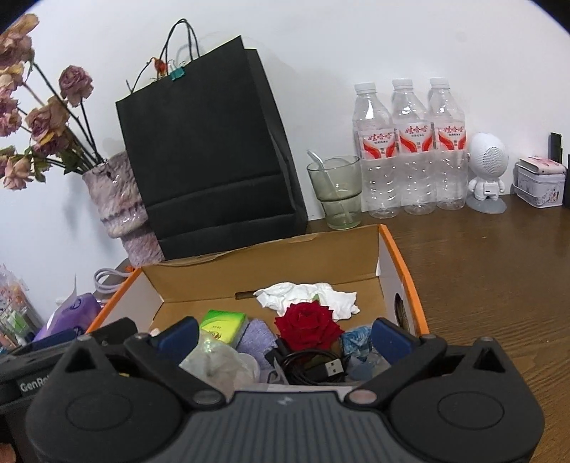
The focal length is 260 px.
Report the depth value at the cardboard box at (399, 264).
A: 383mm
B: 207mm
C: 712mm
B
Find the real distance, not the image one, between the cardboard box at (399, 264) and the red rose at (308, 326).
A: 93mm
B: 177mm
C: 338mm
A
Tell me how far into the scene the red rose at (308, 326) sits, measured from the camera.
A: 222mm
B: 28mm
C: 56mm
D: 111mm
A
does the surface at (124, 434) exceed 90mm in distance from the camera
A: Yes
B: No
B
What's the range from the camera to the surface at (177, 167)?
A: 183mm
B: 375mm
B
How far do you reckon the surface at (170, 250) is from the surface at (301, 359)?
A: 232mm
B: 341mm
B
How far into the scene is the surface at (170, 250), counting from the camera?
A: 99mm
B: 450mm
C: 211mm
D: 959mm
B
